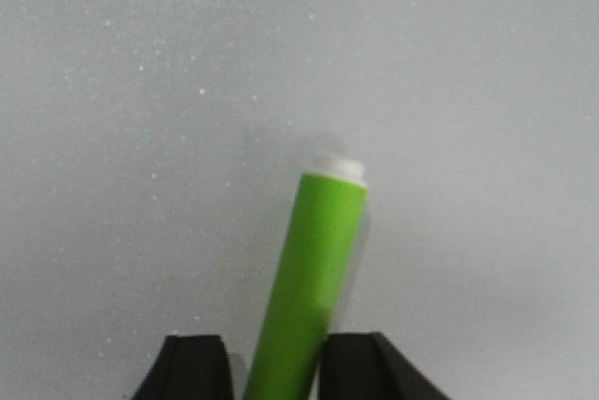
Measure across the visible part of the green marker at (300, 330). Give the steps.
Physical size ≈ 1.4 cm
Edges: (263, 321), (324, 337)
Size in pixels = √((324 - 263)² + (337 - 321)²) = 63 px
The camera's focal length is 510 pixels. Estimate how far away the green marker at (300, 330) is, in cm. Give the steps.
Distance from the camera = focal length · physical size / size in pixels = 510 · 1.4 / 63 = 11.3 cm
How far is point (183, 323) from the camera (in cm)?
12.9
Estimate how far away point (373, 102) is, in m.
0.126
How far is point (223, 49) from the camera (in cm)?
12.6
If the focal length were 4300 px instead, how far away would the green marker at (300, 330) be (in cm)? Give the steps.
Distance from the camera = focal length · physical size / size in pixels = 4300 · 1.4 / 63 = 95.6 cm
